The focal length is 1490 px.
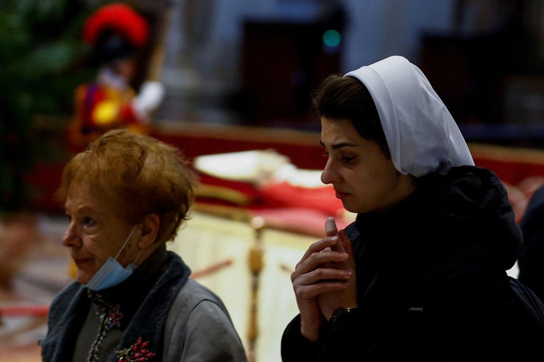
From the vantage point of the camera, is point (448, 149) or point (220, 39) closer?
point (448, 149)

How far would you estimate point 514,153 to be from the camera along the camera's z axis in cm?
1230

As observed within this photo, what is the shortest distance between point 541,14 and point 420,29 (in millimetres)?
2205

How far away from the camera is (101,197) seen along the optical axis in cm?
367

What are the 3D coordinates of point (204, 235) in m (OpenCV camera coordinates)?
(-0.44, 0.36, 9.70)

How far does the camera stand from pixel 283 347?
353 cm

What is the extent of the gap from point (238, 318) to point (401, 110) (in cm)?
604

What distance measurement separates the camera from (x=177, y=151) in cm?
397

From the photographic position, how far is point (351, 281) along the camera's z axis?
327 cm

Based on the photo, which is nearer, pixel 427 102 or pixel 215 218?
pixel 427 102

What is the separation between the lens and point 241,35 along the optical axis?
26.1m

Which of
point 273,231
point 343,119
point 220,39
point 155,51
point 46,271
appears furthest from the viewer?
point 220,39

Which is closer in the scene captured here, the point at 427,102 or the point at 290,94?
the point at 427,102

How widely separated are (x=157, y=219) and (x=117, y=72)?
30.7ft

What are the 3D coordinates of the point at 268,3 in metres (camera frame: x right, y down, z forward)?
(-0.06, -3.26, 27.31)

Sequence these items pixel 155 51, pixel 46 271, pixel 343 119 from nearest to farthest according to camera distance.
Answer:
pixel 343 119 → pixel 46 271 → pixel 155 51

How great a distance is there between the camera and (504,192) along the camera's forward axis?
318 centimetres

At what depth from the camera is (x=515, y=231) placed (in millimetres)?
3078

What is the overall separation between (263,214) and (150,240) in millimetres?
5516

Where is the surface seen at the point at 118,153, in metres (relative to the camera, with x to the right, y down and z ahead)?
(-0.38, -0.07, 3.66)

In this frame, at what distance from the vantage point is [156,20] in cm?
2072

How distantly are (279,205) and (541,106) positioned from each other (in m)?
17.4

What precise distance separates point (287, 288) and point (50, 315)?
4.71 meters
